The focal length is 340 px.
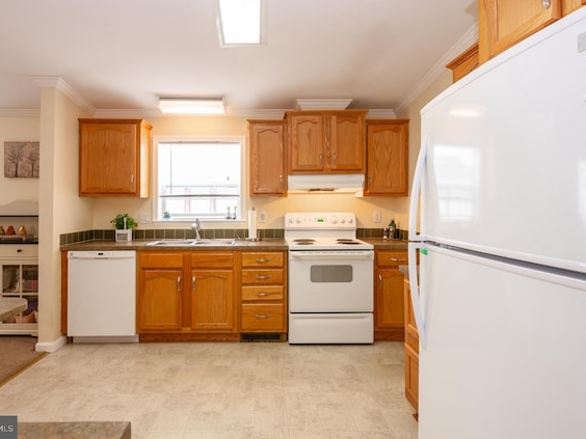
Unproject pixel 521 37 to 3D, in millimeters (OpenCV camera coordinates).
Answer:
(809, -648, 1247)

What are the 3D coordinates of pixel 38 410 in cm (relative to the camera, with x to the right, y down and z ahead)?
(-160, 120, 206)

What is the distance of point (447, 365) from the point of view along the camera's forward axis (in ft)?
3.60

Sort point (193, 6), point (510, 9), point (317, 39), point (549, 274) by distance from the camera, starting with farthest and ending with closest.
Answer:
point (317, 39) > point (193, 6) > point (510, 9) > point (549, 274)

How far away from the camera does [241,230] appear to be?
3901 mm

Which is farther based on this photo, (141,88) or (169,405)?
(141,88)

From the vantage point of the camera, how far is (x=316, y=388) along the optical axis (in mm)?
2406

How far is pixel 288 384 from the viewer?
2.46m

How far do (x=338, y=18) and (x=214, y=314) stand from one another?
2.65 m

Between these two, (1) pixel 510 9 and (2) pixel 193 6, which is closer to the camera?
(1) pixel 510 9

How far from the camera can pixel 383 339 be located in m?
3.36

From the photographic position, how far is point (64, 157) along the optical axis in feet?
10.4

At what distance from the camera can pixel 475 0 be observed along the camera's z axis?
2.04 metres

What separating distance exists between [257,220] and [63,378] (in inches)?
88.5

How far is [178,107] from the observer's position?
341cm

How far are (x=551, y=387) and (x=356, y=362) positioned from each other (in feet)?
7.58

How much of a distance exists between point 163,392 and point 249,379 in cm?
61

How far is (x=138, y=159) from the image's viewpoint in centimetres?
353

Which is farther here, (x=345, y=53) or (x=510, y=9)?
(x=345, y=53)

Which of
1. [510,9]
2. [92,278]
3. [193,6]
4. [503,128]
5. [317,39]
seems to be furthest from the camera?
[92,278]

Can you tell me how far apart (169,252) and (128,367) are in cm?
104

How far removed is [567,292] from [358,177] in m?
2.97

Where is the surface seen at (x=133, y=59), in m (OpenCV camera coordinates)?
(-1.27, -1.27, 2.65)
